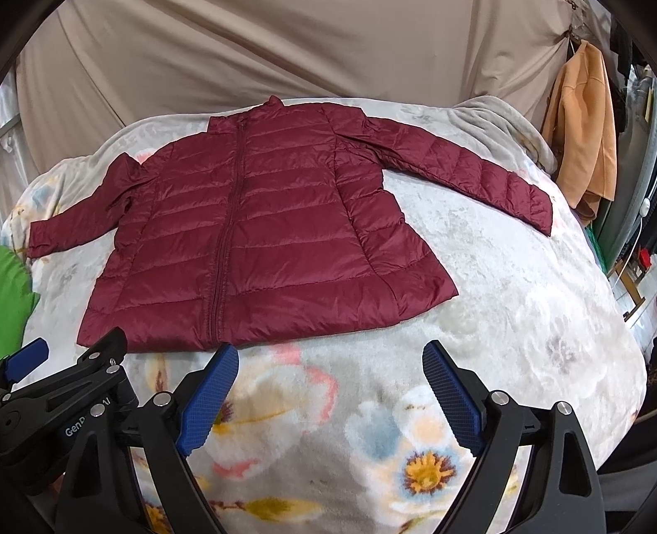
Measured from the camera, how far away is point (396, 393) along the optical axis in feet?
0.80

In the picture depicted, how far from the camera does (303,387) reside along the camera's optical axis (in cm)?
25.0

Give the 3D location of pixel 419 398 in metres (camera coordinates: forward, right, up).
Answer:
(0.239, 0.098, -0.142)

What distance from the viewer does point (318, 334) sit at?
0.26 meters

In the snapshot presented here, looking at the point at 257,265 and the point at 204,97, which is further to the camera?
the point at 204,97

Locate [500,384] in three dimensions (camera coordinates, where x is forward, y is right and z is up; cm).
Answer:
(23.5, 21.0, -14.2)

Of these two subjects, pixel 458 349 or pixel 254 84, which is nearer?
pixel 458 349

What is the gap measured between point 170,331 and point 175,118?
1.908 ft

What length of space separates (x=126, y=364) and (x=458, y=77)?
970mm

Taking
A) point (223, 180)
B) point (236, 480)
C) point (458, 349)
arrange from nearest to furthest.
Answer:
point (236, 480)
point (458, 349)
point (223, 180)

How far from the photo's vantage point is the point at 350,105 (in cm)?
54.0

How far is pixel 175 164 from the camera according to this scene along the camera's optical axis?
46.3 cm

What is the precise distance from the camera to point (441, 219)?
1.286 feet

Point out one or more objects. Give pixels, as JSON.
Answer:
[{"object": "orange garment", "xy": [586, 135]}]

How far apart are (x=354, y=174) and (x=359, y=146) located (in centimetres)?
8.5

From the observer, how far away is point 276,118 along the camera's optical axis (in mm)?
496

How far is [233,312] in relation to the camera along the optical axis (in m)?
0.26

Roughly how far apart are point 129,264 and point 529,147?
967 millimetres
